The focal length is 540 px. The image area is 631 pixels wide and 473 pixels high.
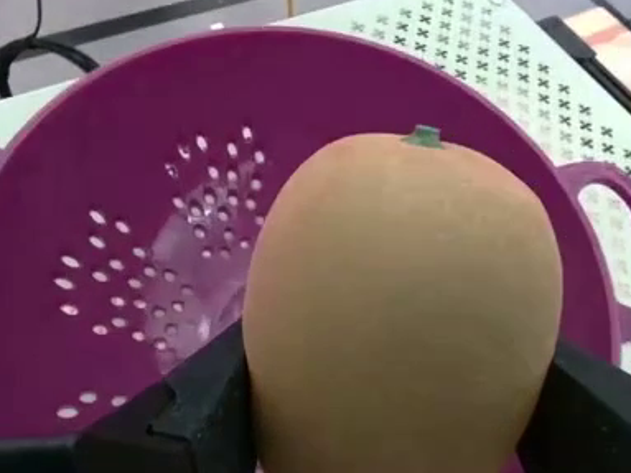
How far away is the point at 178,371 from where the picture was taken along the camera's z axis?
0.08 metres

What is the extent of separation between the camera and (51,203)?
0.439ft

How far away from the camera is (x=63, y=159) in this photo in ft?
0.44

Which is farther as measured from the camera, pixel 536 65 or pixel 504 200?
pixel 536 65

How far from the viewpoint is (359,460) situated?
80 millimetres

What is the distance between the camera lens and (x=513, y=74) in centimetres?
27.3

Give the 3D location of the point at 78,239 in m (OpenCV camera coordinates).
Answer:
(-0.062, 0.001, 0.143)

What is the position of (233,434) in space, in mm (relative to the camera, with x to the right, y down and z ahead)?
(-12, 29, 77)

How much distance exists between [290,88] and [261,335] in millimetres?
106

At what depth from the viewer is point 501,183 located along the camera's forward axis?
0.08 metres

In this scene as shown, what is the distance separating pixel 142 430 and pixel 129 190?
10.5 cm

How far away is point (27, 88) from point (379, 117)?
152.8cm

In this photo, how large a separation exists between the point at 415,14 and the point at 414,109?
0.461 feet

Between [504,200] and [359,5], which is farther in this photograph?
[359,5]

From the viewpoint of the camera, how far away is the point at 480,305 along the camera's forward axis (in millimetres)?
74

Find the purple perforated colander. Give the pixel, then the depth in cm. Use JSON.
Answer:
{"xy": [132, 252], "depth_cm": 15.8}

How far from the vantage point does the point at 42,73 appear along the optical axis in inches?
57.65

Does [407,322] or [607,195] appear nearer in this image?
[407,322]
